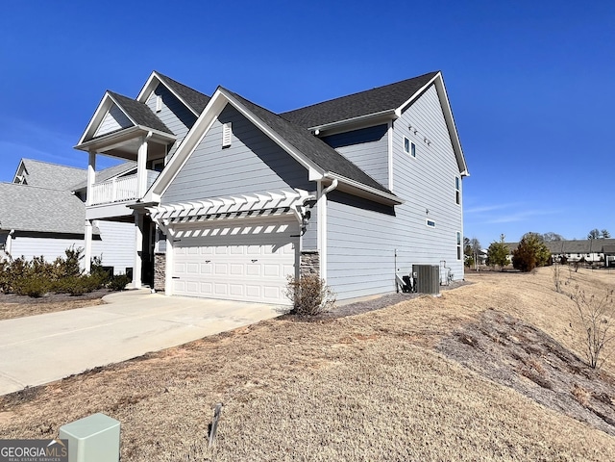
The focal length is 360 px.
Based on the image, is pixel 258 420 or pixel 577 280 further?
pixel 577 280

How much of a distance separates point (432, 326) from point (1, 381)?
705 cm

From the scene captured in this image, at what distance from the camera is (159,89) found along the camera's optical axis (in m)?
16.2

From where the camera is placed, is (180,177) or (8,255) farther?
(8,255)

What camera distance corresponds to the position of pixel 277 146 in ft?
32.4

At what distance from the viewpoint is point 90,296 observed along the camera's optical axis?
12.4 metres

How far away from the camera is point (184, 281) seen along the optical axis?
39.5ft

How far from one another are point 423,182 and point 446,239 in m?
4.22

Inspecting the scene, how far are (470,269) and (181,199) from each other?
108 feet

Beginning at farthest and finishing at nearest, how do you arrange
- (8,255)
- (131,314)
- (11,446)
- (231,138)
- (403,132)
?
(8,255) → (403,132) → (231,138) → (131,314) → (11,446)

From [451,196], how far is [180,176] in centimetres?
1326

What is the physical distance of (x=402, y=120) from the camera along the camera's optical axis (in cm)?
1295

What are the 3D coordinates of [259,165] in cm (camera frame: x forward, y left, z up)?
(1027, 137, 190)

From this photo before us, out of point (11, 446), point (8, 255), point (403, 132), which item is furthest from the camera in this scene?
point (8, 255)

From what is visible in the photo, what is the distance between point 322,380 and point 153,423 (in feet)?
6.26

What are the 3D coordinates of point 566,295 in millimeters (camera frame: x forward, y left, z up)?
(18625, -13535, -3340)

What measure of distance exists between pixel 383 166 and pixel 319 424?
9.93 meters

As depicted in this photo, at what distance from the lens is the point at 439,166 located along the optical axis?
665 inches

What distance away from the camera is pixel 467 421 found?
140 inches

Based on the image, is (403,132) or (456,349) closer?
(456,349)

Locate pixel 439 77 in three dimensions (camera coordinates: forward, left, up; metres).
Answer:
(15.58, -5.78, 6.70)

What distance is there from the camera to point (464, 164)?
1967 centimetres

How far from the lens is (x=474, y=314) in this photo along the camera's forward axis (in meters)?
9.33
